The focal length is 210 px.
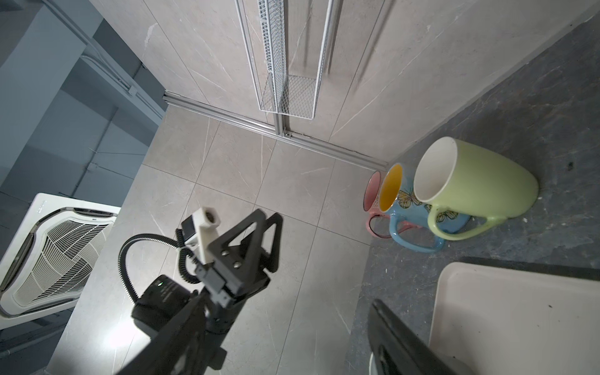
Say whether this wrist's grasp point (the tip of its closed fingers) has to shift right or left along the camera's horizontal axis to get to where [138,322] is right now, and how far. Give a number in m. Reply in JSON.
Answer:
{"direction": "left", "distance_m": 0.193}

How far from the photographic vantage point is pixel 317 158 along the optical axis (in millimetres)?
849

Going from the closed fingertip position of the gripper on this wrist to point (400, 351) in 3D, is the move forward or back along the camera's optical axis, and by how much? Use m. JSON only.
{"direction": "back", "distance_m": 0.028}

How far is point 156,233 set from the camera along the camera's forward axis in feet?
2.602

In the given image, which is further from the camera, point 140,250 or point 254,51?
point 140,250

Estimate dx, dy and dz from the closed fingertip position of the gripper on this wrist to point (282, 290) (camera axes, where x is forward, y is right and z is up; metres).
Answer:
(0.652, -0.012, -0.291)

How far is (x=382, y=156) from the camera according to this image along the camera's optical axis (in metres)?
0.778

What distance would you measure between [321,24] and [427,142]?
356 millimetres

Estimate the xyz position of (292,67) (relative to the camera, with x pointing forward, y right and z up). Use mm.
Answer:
(524, 16, 282)

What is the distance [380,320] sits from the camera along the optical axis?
8.0 centimetres

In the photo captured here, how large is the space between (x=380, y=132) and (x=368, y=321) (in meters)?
0.648

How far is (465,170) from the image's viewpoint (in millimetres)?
237

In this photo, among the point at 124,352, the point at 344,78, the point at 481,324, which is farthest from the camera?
the point at 124,352

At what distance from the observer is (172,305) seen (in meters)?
0.274

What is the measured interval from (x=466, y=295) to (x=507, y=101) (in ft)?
0.917

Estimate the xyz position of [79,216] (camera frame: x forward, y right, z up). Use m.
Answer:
(1.775, -1.746, -0.224)

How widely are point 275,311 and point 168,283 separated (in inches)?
21.20

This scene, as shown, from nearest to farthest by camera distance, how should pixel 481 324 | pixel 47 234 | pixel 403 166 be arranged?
pixel 481 324
pixel 403 166
pixel 47 234

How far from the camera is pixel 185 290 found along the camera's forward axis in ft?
0.980

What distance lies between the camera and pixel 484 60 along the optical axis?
1.177 feet

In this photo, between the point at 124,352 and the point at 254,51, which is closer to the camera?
the point at 254,51

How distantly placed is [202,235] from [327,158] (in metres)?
0.643

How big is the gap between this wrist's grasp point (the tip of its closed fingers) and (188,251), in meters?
0.254

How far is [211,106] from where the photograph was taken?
2.869ft

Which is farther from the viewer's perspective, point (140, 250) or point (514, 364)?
point (140, 250)

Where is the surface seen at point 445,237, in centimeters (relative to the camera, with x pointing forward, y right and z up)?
(26.1, 19.8, -5.8)

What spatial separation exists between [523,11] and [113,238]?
116.9 centimetres
